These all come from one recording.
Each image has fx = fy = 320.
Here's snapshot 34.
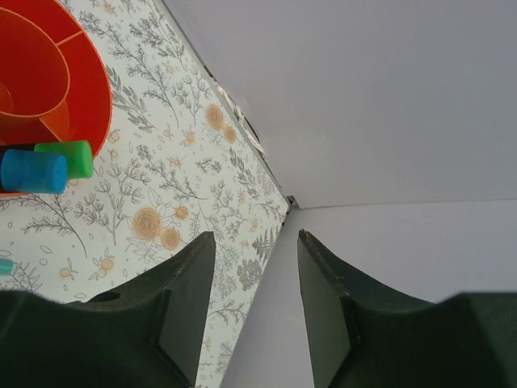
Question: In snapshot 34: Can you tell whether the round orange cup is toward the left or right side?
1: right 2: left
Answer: 2

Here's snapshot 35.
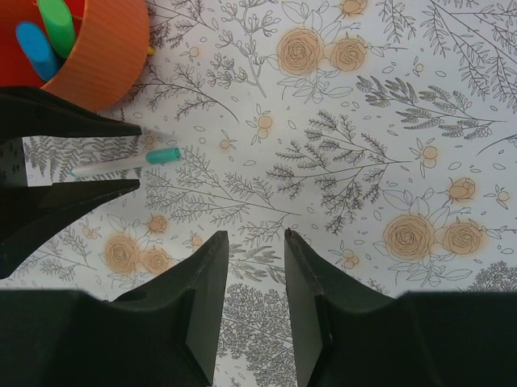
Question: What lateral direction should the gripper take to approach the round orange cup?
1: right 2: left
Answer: 2

